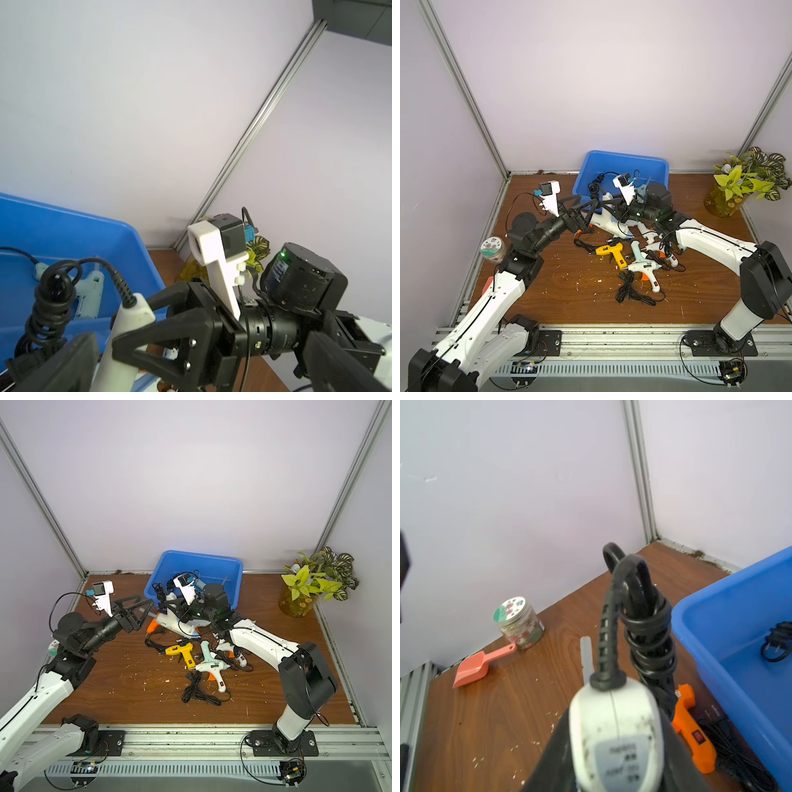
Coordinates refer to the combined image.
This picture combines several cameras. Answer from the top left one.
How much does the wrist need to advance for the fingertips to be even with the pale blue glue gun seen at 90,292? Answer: ~10.8 inches.
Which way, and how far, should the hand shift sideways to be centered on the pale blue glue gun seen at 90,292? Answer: Left: 8.7 inches.
